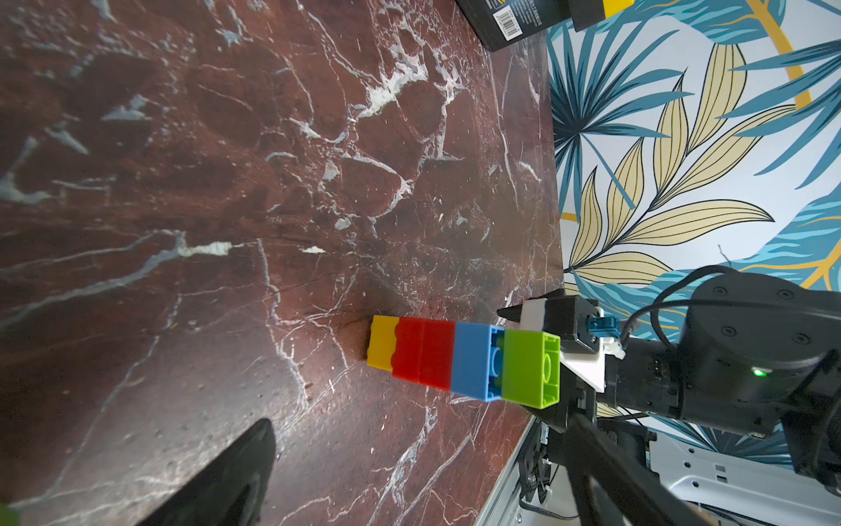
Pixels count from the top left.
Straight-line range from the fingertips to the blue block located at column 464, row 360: 5.1 cm.
